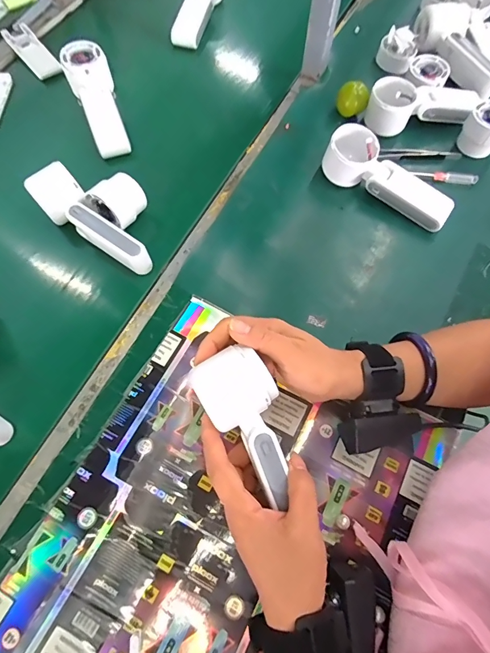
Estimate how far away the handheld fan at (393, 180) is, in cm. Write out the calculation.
Edge pixels: (328, 144), (453, 207)
True size ≈ 17.2 cm
Size in the image = √((453 − 328)² + (207 − 144)²) = 140 px
Focal length ≈ 380 px
Depth = focal length × true size / size in the image = 380 × 17.2 / 140 = 46.7 cm
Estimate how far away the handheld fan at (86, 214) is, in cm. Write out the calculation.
Edge pixels: (24, 182), (152, 262)
True size ≈ 17.7 cm
Size in the image = √((152 − 24)² + (262 − 182)²) = 151 px
Depth = focal length × true size / size in the image = 380 × 17.7 / 151 = 44.5 cm
